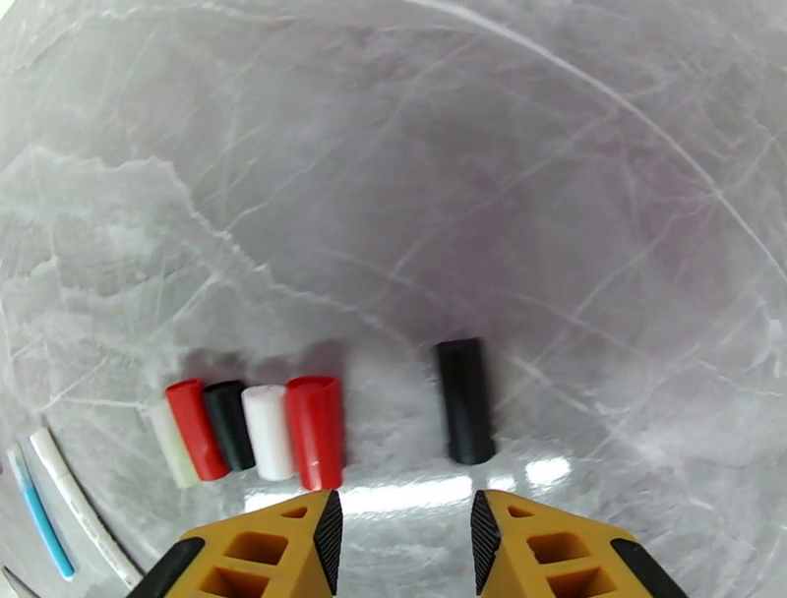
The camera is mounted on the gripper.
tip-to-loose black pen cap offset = 2 centimeters right / 0 centimeters up / 4 centimeters forward
